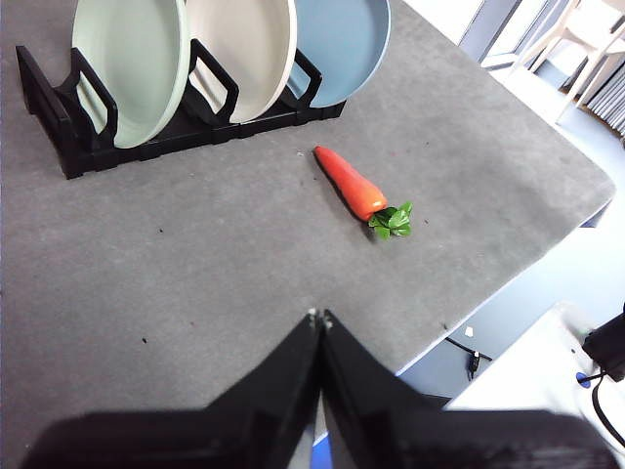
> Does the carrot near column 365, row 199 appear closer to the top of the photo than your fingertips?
Yes.
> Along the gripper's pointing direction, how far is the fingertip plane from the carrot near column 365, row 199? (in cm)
~41.5 cm.
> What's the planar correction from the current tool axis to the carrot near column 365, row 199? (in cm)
5.7 cm right and 7.9 cm down.
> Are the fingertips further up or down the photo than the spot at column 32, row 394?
Up.
